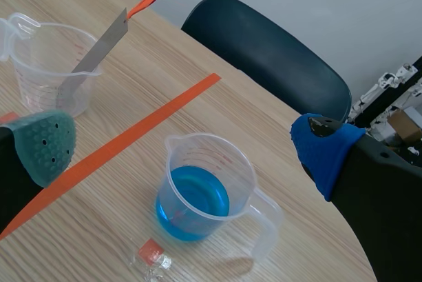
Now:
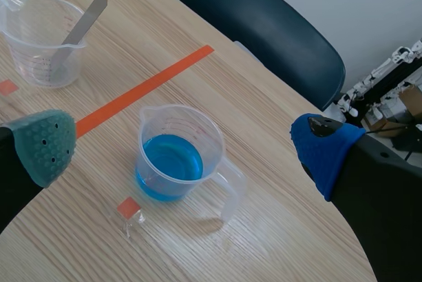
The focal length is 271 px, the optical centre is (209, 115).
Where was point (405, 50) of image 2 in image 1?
[391, 76]
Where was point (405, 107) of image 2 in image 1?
[394, 131]
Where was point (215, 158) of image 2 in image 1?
[246, 189]
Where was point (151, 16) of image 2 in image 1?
[156, 46]
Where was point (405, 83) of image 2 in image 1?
[393, 107]
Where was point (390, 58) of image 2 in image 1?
[377, 84]
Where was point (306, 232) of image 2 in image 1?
[338, 267]
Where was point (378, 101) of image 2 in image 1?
[369, 126]
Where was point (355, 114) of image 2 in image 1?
hidden
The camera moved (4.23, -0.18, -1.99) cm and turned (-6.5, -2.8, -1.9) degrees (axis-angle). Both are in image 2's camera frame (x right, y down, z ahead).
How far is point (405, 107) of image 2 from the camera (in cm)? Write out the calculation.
In image 1: (394, 131)
Lens distortion: small
Corrected for the turn = (394, 131) rotated by (6.5, 2.8, 1.9) degrees = (414, 107)
Disparity in x = 414 − 405 = 9 px, too small to triangulate
Depth ≈ 173.1 cm
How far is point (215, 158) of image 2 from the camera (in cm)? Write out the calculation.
In image 1: (246, 189)
Lens distortion: small
Corrected for the turn = (246, 189) rotated by (6.5, 2.8, 1.9) degrees = (257, 159)
Disparity in x = 257 − 215 = 42 px
Pixels from centre = 257 − 209 = 48 px
Depth = (focal length × move right − pixels from centre × move ahead) / disparity = (271 × 4.23 − 48 × (-1.99)) / 42 = (1146.33 − (-95.52)) / 42 = 1241.85 / 42 = 29.6 cm
